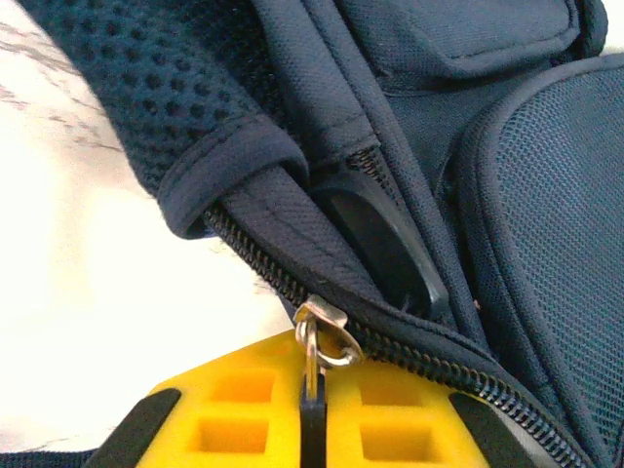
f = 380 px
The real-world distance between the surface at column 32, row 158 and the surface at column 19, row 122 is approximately 0.4 in.
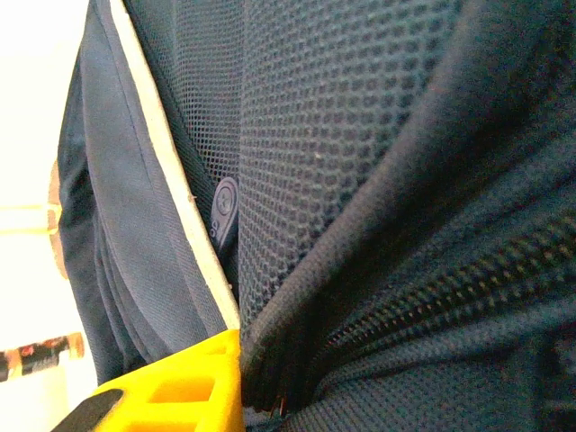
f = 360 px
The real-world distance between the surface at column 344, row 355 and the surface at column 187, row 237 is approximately 2.5 in.
